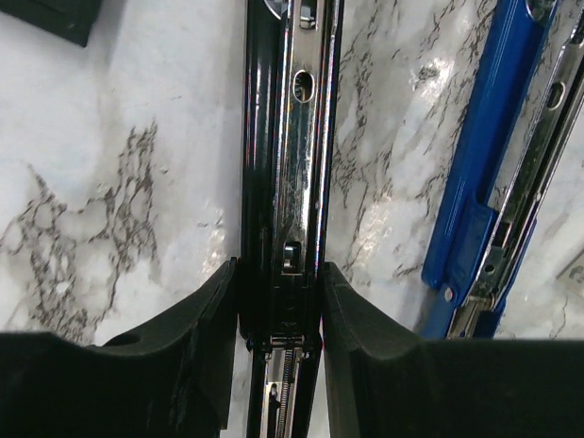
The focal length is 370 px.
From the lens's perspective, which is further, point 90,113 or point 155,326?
point 90,113

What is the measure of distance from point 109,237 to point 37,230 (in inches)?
1.28

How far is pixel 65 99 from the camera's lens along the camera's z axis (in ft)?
0.50

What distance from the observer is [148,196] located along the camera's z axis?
0.17m

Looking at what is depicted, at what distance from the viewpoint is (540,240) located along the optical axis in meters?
0.18

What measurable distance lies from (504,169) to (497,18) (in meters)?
0.06

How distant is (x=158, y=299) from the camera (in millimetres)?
181

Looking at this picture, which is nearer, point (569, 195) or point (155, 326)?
point (155, 326)

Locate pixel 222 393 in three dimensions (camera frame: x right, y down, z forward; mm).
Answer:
(-20, 50, 105)

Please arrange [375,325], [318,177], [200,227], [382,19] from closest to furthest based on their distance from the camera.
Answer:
[375,325] < [318,177] < [382,19] < [200,227]

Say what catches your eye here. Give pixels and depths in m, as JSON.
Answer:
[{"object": "blue stapler", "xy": [493, 182], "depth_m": 0.149}]

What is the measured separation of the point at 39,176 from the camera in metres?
0.16

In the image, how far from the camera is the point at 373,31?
150mm

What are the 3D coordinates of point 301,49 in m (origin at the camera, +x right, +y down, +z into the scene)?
(0.003, -0.053, 0.116)

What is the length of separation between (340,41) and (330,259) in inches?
3.80

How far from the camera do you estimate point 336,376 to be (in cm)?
8.9

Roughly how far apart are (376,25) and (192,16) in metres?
0.07

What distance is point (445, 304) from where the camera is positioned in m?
0.16
